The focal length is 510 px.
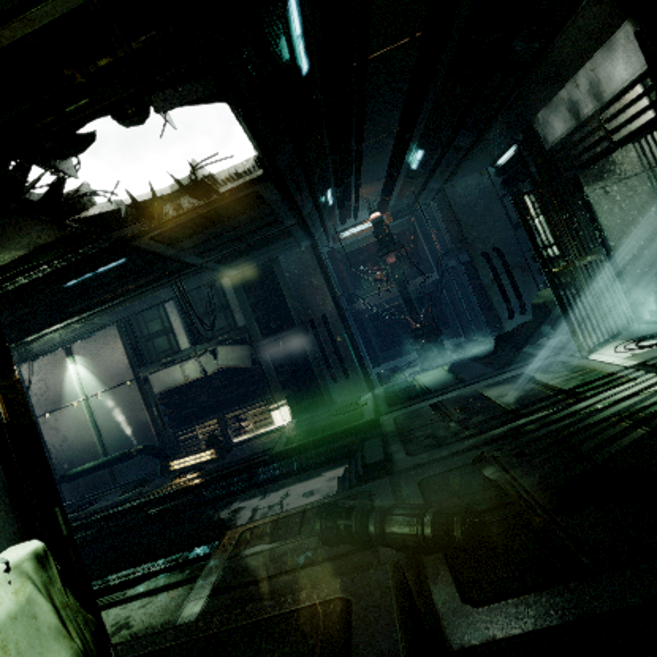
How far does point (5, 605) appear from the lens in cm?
214

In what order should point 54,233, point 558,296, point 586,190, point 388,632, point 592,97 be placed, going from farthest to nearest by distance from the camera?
1. point 586,190
2. point 558,296
3. point 592,97
4. point 54,233
5. point 388,632

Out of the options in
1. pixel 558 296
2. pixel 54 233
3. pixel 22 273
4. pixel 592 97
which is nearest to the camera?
pixel 54 233

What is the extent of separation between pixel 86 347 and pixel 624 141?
13.4 m

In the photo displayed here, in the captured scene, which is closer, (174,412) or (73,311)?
(73,311)

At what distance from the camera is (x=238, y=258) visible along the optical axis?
456 inches

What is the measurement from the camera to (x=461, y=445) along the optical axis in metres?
7.03

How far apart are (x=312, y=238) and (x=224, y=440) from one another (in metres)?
6.13

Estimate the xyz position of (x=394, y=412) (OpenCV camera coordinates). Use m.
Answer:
(1.24, 1.63, 10.31)

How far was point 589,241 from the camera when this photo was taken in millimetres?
9922

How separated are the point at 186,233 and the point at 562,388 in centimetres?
609

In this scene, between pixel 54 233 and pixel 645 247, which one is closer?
pixel 54 233

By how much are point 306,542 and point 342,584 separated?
8.51 ft

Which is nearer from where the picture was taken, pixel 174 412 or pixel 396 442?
pixel 396 442

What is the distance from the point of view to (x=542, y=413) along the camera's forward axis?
7.17 meters

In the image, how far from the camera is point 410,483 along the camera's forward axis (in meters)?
6.30

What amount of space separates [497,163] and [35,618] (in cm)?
1292

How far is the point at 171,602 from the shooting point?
5514mm

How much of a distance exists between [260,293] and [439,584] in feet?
34.2

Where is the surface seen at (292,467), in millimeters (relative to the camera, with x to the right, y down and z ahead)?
(-779, 2767, 10233)

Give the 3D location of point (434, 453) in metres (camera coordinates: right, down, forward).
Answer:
(1.36, 1.65, 7.08)

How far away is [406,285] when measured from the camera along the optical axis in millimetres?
15782

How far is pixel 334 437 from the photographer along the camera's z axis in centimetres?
1046
